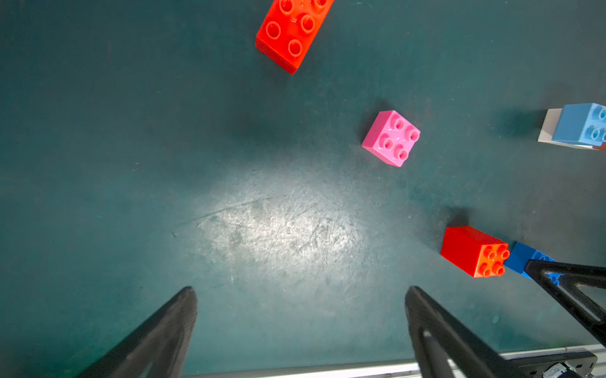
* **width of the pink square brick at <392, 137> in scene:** 0.035 metres.
